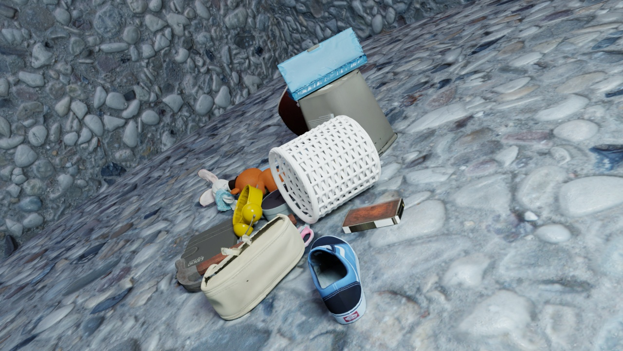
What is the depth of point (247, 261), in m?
0.840
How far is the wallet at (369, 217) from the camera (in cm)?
91.9
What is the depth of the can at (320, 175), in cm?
117.1
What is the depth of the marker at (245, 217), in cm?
124.6
